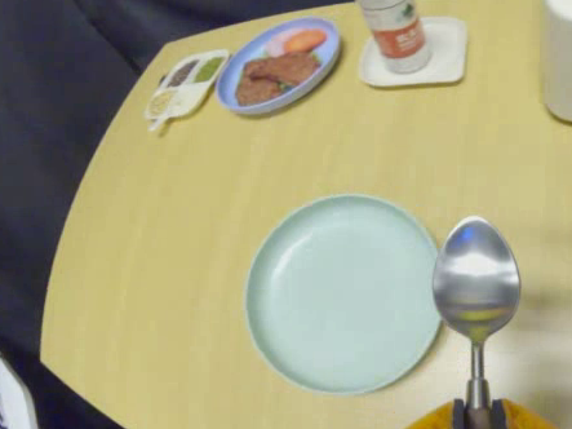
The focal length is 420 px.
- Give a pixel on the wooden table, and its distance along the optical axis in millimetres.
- column 555, row 178, 336 mm
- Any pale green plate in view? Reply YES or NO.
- YES.
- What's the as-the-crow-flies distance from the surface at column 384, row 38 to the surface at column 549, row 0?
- About 210 mm.
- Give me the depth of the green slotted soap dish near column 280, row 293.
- No green slotted soap dish visible.
